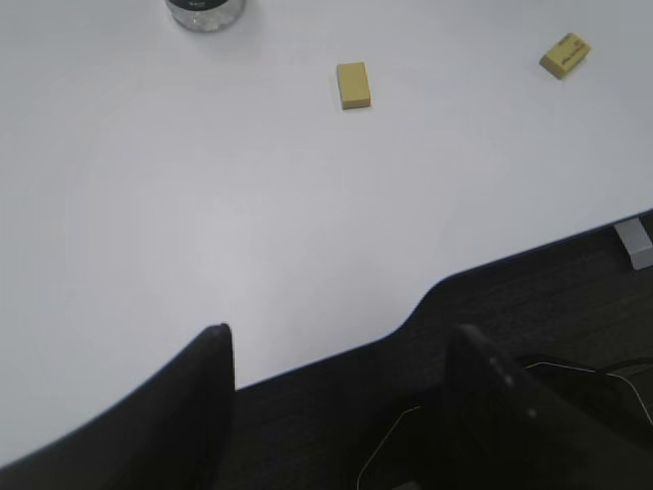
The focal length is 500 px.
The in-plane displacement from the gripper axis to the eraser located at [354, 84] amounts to 1.6 centimetres right and 3.8 centimetres up.
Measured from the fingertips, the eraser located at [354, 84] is 28.7 centimetres away.
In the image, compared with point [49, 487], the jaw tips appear higher.
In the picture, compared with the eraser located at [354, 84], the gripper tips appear lower.
